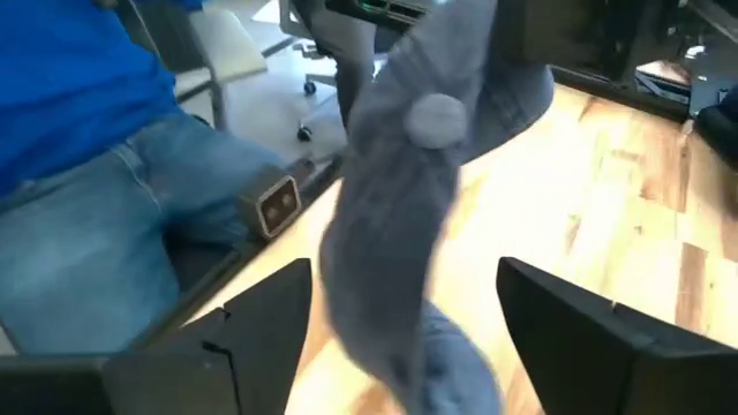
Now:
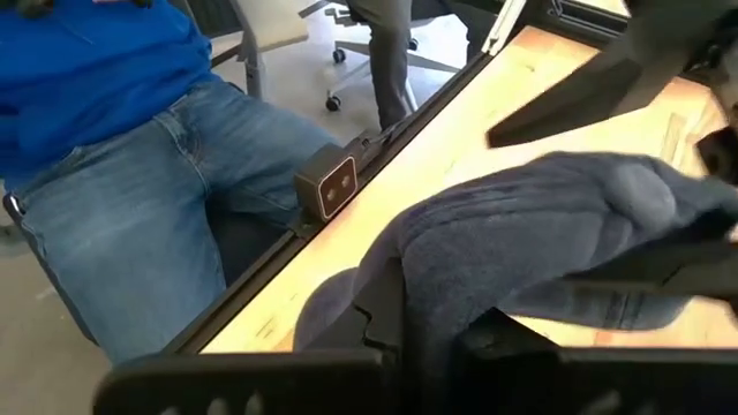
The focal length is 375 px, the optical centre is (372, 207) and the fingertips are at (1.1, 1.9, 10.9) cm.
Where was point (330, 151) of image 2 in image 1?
[270, 171]
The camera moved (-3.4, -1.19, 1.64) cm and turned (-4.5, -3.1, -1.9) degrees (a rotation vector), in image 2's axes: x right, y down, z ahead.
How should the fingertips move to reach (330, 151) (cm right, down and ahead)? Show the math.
Match in image 1: (270, 171)
Lens distortion: small
Without the rotation = (270, 171) rotated by (4.5, 3.1, 1.9) degrees = (292, 139)
Parallax in x = 292 - 330 = -38 px
Pixels from centre = 292 - 372 = -80 px
Depth = (focal length * move right - pixels from centre * move ahead) / parallax = (375 * (-3.4) - (-80) * 1.64) / (-38) = (-1275 - (-131.2)) / (-38) = -1143.8 / (-38) = 30.1 cm
Right of the camera = (x - centre x) * depth / focal length = (330 - 372) * 30.1 / 375 = -3.4 cm
Down from the camera = (y - centre y) * depth / focal length = (151 - 207) * 30.1 / 375 = -4.5 cm
From the fingertips = (right, down, depth) - fingertips = (-3.4, -4.5, 30.1) - (1.1, 1.9, 10.9) = (-4.5, -6.4, 19.2) cm
Would closing now pinch that exact spot? no
